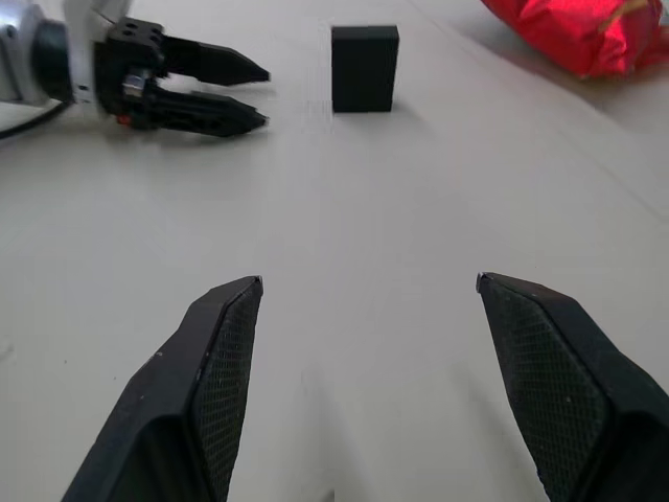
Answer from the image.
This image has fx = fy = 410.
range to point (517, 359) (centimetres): 8
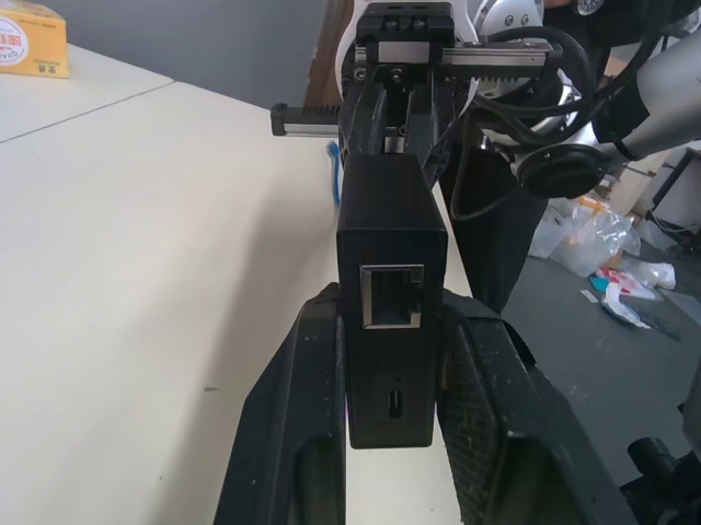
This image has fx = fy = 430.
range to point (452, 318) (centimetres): 8
